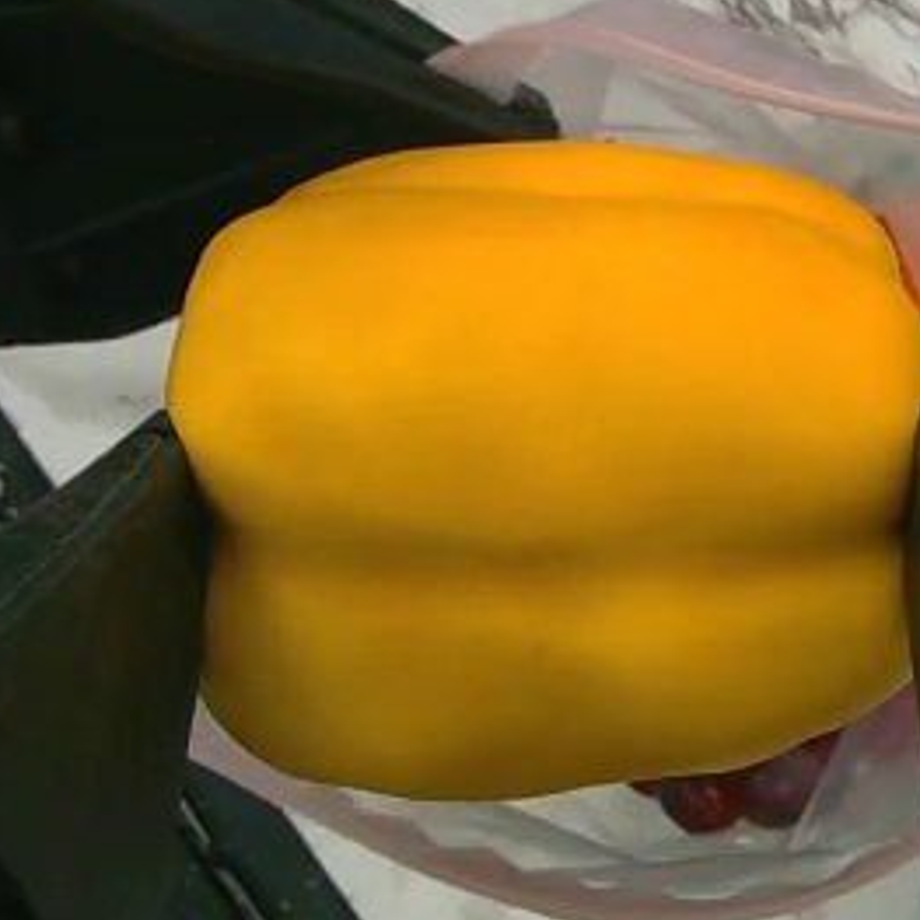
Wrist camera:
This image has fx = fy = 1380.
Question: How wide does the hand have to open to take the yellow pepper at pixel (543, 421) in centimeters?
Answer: About 6.8 centimeters.

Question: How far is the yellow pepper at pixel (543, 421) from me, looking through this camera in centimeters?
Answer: About 12.7 centimeters.

